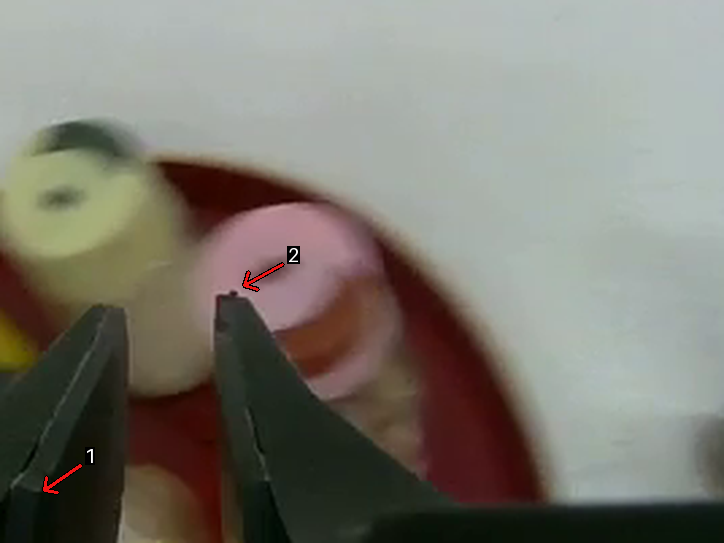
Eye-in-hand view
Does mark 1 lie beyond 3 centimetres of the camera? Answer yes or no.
Yes.

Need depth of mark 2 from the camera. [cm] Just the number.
28.5

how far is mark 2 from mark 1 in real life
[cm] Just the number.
20.5

